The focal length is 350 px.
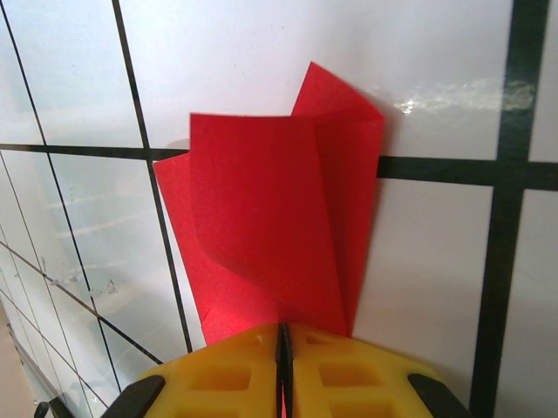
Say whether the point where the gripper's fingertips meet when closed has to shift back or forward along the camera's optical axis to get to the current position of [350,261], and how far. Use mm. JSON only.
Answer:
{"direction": "back", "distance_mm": 21}

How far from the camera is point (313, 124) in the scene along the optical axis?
66 mm

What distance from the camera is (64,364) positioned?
33.2 centimetres

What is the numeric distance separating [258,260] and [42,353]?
44.5 cm

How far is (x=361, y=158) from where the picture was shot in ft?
0.204

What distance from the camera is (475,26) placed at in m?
0.047

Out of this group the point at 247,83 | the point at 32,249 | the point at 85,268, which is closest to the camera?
the point at 247,83

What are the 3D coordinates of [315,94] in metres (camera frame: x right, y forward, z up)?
(0.007, 0.065, 0.022)

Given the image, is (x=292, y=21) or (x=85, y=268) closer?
(x=292, y=21)

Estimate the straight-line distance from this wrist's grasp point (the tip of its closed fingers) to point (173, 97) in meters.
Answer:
0.073

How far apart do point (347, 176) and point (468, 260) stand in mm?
25

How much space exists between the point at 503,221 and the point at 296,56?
46 millimetres

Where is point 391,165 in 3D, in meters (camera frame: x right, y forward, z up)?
(0.020, 0.060, 0.008)

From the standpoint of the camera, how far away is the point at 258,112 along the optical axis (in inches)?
3.01

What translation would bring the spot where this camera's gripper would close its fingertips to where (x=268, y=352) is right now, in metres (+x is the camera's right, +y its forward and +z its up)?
(-0.004, -0.021, 0.005)

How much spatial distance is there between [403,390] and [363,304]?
0.019 meters

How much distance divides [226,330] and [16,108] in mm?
177

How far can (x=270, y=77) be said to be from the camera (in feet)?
0.233

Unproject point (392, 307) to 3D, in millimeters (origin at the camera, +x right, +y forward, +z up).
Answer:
(23, 69, -19)

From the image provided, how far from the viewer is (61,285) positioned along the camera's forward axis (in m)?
0.240

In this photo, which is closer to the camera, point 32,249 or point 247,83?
point 247,83

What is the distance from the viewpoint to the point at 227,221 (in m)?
0.089

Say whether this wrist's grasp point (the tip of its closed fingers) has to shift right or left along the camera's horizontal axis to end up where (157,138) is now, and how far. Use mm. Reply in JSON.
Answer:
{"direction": "left", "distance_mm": 39}

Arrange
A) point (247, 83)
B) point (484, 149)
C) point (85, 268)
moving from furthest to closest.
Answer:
1. point (85, 268)
2. point (247, 83)
3. point (484, 149)

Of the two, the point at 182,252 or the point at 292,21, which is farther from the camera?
the point at 182,252

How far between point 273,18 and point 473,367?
0.248ft

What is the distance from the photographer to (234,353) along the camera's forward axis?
7.2cm
